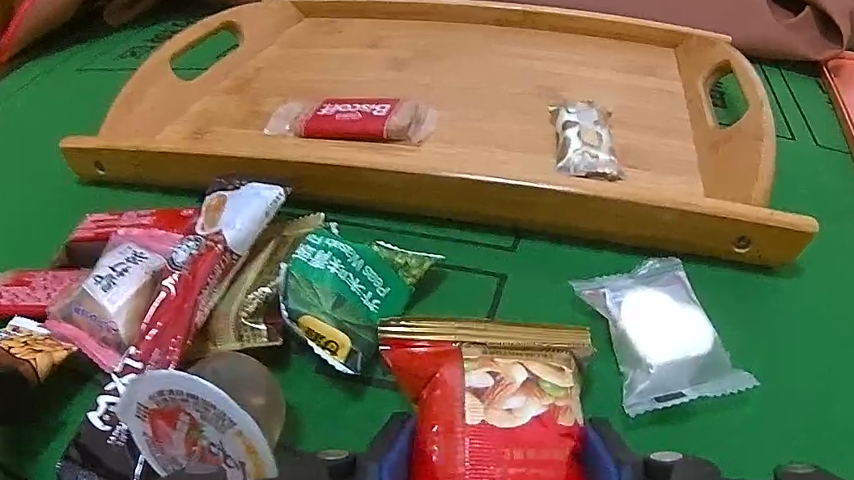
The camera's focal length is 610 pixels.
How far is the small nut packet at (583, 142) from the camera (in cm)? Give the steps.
Actual size ≈ 2.6 cm
Edge pixels: (556, 145), (612, 139)
Size in the image = √((612 − 556)² + (145 − 139)²) = 56 px
Depth = focal length × actual size / size in the image = 610 × 2.6 / 56 = 28.3 cm
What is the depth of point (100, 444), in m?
0.155
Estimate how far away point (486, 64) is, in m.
0.369
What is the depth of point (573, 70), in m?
0.369
